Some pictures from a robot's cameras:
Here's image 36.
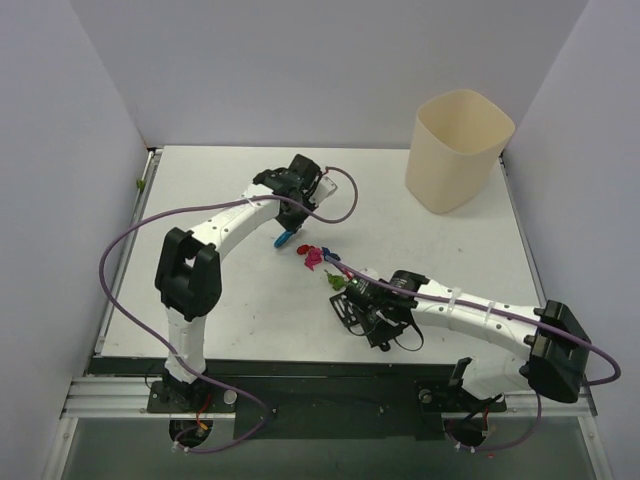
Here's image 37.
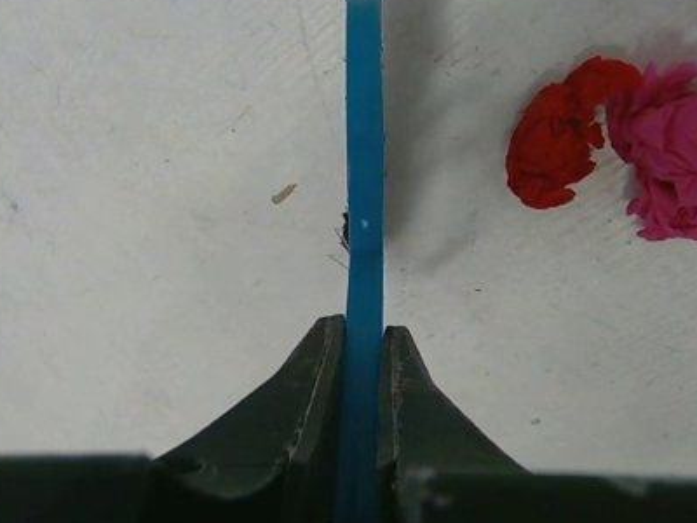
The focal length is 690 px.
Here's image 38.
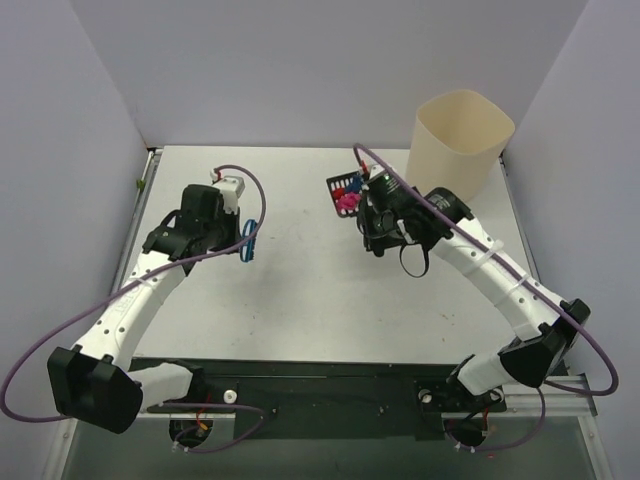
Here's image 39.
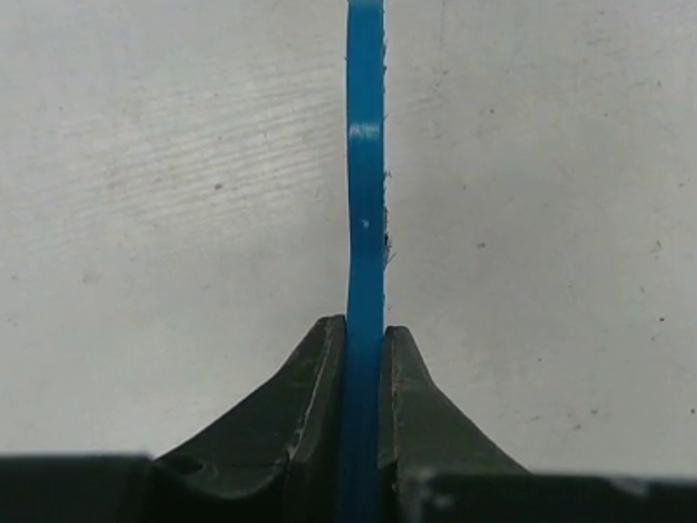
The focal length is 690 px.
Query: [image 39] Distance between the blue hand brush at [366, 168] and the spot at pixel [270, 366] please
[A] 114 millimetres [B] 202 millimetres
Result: [B]
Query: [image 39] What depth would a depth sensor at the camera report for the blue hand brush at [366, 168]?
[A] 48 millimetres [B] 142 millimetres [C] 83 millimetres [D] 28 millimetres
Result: [B]
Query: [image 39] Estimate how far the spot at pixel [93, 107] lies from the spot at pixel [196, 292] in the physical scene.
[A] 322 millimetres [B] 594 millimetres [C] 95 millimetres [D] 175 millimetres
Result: [C]
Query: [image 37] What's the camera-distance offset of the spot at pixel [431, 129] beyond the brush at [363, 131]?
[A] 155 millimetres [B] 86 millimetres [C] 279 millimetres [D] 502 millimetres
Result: [B]
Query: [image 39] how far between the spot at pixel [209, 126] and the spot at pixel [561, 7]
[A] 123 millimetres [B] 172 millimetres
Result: [B]
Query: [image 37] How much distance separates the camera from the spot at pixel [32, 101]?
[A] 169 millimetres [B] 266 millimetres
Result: [B]
